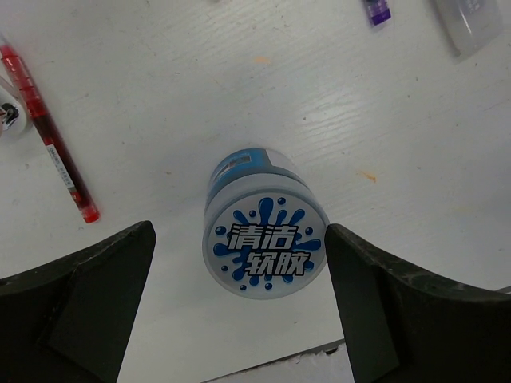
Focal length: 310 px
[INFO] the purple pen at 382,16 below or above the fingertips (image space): above
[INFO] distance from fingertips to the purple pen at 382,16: 13.9 cm
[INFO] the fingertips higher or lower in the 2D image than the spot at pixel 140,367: higher
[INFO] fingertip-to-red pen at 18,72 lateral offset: left: 13.0 cm
